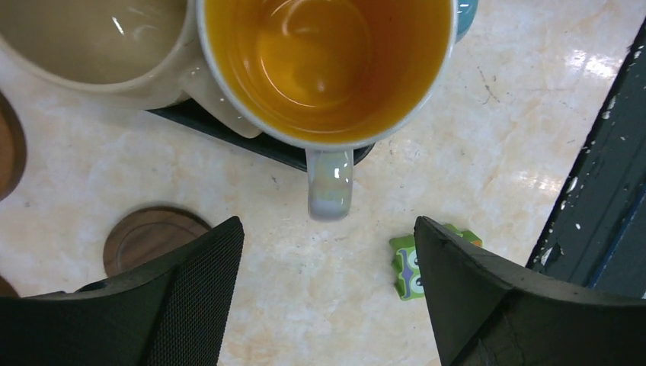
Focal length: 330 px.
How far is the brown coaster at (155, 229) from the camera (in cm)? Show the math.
Actual size ≈ 7.2 cm
Edge pixels: (103, 253), (192, 213)
Apparent size = √((192 − 103)² + (253 − 213)²) = 98 px
Depth = focal length × actual size / apparent size = 330 × 7.2 / 98 = 24.2 cm
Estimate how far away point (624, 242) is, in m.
0.285
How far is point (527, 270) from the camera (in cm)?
8.7
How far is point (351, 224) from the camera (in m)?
0.262
